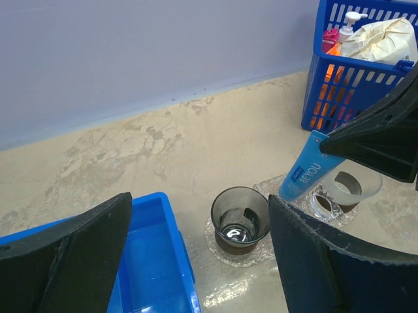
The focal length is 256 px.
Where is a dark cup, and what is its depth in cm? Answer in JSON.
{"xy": [241, 218], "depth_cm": 40.1}
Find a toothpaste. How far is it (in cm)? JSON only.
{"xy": [306, 175], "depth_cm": 28.0}
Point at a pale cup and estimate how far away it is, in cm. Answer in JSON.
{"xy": [352, 185], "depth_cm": 42.4}
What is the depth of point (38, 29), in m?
0.443
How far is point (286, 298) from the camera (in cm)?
11.2
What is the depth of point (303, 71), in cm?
72.6
